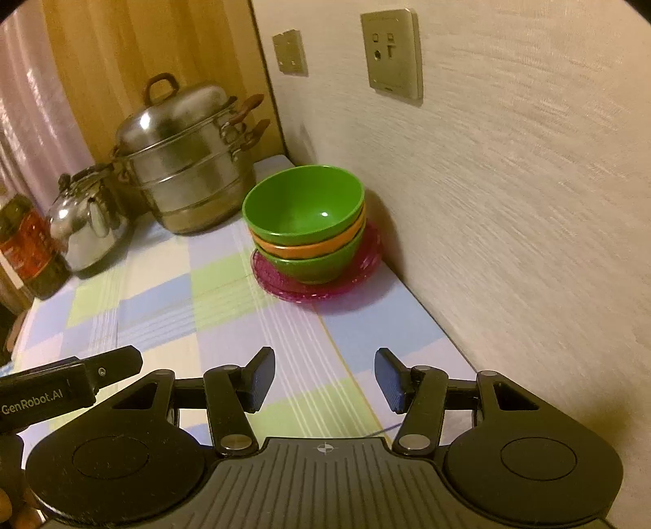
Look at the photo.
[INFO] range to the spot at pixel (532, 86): 4.7 inches
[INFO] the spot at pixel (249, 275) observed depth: 19.1 inches
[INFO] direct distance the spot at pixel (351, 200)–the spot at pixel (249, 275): 8.3 inches
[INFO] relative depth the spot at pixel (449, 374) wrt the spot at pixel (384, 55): 3.0 inches
